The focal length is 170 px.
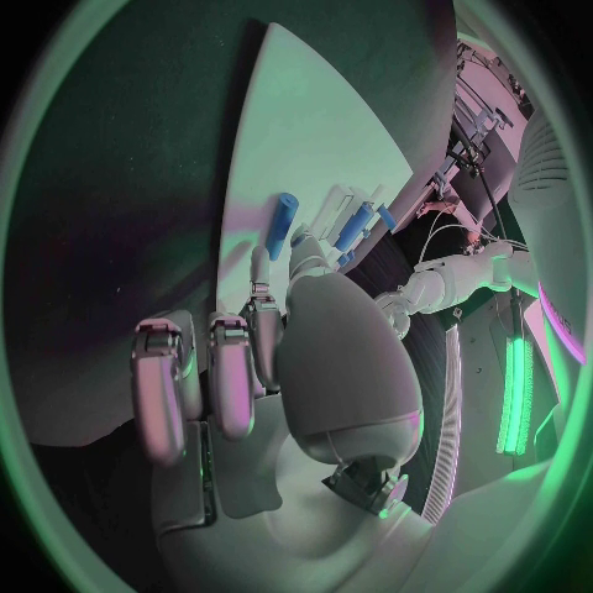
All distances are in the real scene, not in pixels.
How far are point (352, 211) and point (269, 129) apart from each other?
5.13 inches

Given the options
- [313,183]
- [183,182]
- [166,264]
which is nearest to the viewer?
[183,182]

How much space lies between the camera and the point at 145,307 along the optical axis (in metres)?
0.09

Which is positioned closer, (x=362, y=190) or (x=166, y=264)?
(x=166, y=264)

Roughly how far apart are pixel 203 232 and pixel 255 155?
5.0 centimetres

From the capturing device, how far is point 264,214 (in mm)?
114

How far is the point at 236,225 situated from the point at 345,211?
0.12m

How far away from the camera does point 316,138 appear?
0.294 feet

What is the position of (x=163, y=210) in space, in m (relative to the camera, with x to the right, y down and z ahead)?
(-0.064, -0.034, 0.065)

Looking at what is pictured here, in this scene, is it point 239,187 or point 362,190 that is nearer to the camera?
point 239,187

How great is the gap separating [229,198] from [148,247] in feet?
0.17

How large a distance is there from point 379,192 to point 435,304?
0.30 m

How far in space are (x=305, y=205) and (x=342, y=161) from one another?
46mm

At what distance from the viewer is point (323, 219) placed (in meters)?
0.17

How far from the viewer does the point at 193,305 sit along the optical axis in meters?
0.14

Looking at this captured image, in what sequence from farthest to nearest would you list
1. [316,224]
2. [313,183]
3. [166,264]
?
[316,224]
[313,183]
[166,264]

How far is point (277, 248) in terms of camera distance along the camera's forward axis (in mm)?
139

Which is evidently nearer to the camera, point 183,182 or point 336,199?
point 183,182

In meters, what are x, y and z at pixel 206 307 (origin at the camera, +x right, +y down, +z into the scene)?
(-0.086, 0.009, 0.156)

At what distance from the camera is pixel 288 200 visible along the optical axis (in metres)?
0.11

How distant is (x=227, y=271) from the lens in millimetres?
133

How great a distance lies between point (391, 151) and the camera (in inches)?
5.90

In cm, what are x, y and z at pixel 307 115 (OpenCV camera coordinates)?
(0.8, -8.1, 7.2)
